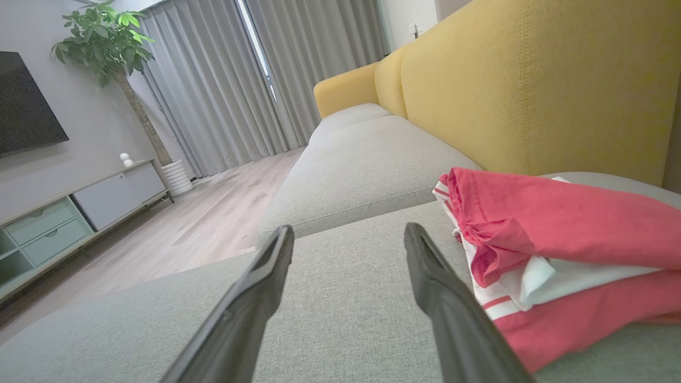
Does the photo show a potted plant? (Y/N)
Y.

Checking: how far is the TV cabinet at (x=69, y=211) from my camera right now? Tell me briefly. Don't guess: give "NOT_FOUND" if it isn't shown.
About 188.2 cm from the camera.

